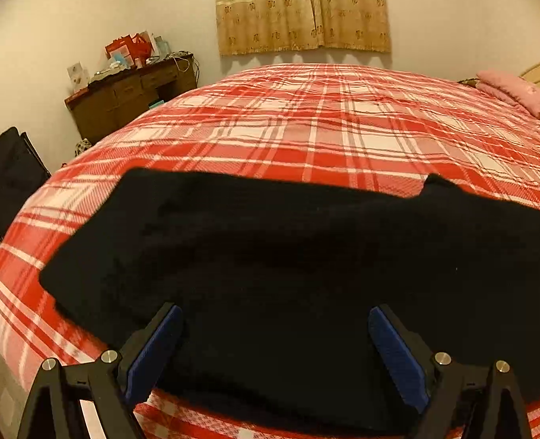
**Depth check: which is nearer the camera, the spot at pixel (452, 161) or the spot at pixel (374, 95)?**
The spot at pixel (452, 161)

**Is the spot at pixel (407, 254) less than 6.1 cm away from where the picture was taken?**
No

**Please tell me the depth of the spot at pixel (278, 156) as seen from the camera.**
22.6 cm

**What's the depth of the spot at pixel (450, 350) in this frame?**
7.3 cm

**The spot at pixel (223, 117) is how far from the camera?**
33.8 cm

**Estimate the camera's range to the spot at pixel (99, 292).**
10.1 cm

